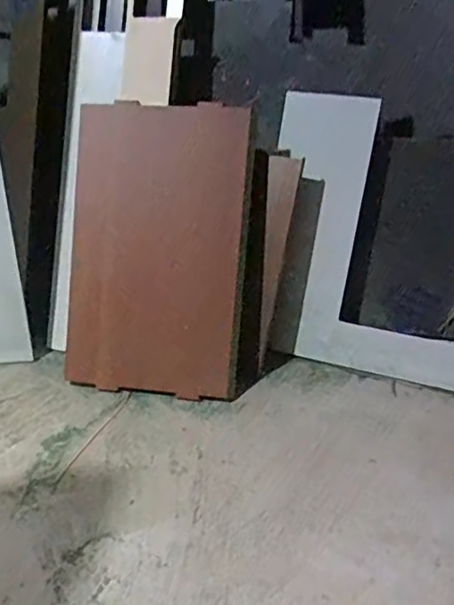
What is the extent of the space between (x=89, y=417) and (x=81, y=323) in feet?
0.738

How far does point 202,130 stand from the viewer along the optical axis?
1.129 m

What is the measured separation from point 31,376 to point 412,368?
2.538ft

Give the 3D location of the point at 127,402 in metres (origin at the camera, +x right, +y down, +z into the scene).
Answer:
(-0.196, 0.199, 1.178)

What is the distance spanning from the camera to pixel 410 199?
1251 mm

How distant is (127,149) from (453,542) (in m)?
0.875

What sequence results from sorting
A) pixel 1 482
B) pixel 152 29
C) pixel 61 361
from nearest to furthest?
pixel 1 482 < pixel 152 29 < pixel 61 361

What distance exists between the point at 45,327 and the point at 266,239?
1.620 ft

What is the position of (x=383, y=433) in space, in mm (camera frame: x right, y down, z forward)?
(286, 241, 1102)

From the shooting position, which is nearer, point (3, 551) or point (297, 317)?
point (3, 551)

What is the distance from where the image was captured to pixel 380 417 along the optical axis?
3.697 feet

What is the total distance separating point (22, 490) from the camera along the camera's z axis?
3.247 ft

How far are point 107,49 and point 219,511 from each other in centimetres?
85.8

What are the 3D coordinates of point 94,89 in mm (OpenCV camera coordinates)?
(-247, -392, 1180)

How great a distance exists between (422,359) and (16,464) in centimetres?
79.7

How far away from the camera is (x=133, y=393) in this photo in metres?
1.195

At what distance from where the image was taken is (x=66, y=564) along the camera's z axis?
2.851 feet

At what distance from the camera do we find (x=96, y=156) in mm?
1173

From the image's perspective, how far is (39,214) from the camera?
1234mm

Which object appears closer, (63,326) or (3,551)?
(3,551)

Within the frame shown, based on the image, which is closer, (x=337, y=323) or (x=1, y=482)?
(x=1, y=482)

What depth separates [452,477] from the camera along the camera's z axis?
102.0cm

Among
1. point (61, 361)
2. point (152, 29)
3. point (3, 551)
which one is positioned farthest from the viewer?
point (61, 361)
